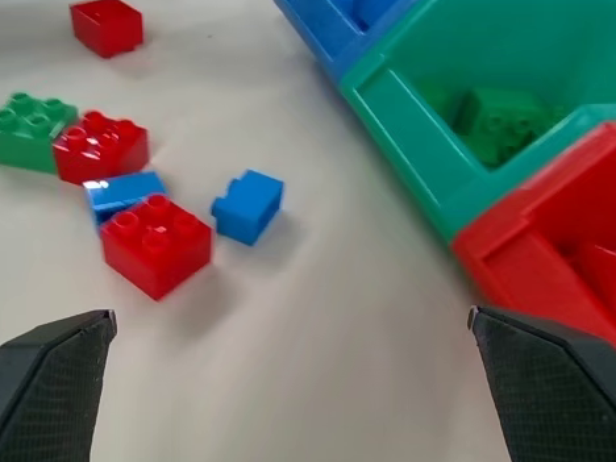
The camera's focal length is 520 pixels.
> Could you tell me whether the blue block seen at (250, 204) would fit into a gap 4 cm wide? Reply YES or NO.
YES
